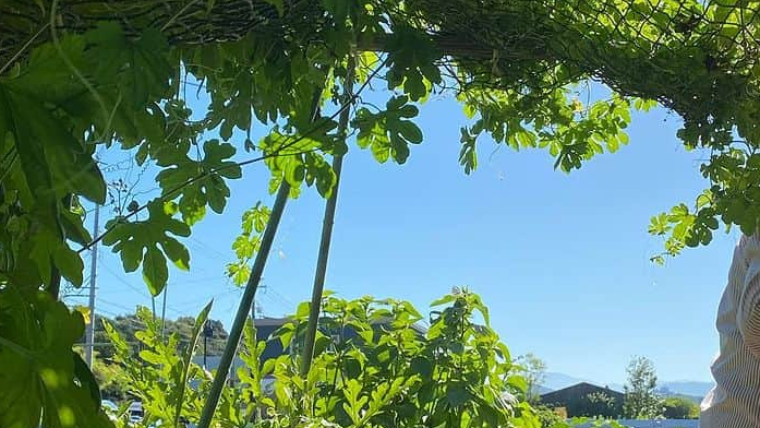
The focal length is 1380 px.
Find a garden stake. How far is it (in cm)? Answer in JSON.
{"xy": [327, 225], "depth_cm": 258.0}
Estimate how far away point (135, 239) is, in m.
1.883
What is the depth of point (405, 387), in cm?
281.1
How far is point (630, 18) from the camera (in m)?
2.293
